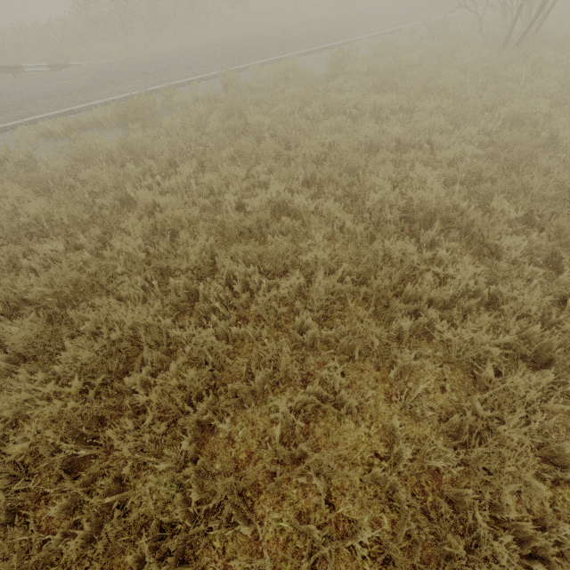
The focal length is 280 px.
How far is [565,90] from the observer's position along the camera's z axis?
22.6ft

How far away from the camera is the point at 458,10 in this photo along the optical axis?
15.4 m

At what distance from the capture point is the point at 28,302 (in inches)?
159

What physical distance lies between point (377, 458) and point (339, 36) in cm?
1717

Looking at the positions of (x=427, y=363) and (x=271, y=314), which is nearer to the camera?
(x=427, y=363)

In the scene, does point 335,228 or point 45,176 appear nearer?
point 335,228

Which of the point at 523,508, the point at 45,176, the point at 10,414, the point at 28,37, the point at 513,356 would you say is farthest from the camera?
the point at 28,37

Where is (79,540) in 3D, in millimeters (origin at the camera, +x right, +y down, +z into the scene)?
(-1570, 1952, 2180)

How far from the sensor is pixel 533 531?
2.00 metres

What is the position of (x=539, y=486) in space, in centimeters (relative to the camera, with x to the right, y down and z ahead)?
(166, 132, 186)

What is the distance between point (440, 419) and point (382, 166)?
427cm

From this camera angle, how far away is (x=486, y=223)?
13.8 feet

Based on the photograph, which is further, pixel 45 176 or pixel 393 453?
pixel 45 176

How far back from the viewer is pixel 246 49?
42.2ft

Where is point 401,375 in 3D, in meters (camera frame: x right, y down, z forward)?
(1.24, 0.97, 3.05)

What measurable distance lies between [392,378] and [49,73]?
64.8ft

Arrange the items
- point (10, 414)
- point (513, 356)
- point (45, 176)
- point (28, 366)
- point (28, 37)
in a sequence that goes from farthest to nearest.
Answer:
1. point (28, 37)
2. point (45, 176)
3. point (28, 366)
4. point (513, 356)
5. point (10, 414)

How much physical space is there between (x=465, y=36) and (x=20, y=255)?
14.9 meters

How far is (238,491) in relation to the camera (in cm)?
246

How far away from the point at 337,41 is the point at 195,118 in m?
10.1

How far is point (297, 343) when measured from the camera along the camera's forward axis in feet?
10.6

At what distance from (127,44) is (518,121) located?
2034 cm

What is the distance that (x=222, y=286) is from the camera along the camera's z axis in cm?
384
